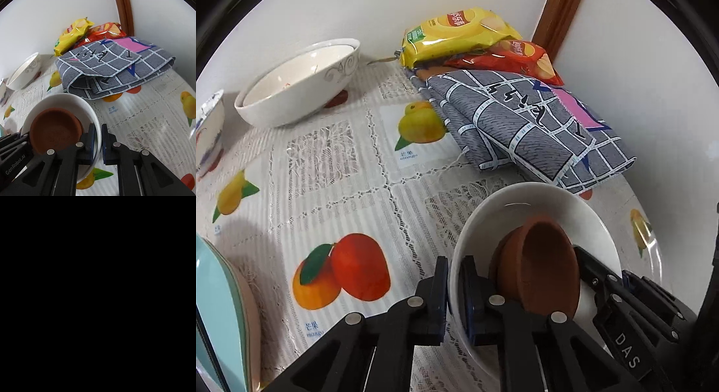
Which of these two is further from the camera: point (90, 37), the white bowl at (60, 98)?

point (90, 37)

Checking: how far is the white bowl at (60, 98) from the brown clay dish at (54, 128)?

4.5 cm

Point (167, 73) and the brown clay dish at (54, 128): which one is nearer to the camera?

the brown clay dish at (54, 128)

Find out if point (40, 84) is farther than 40 cm from the camera
True or false?

false

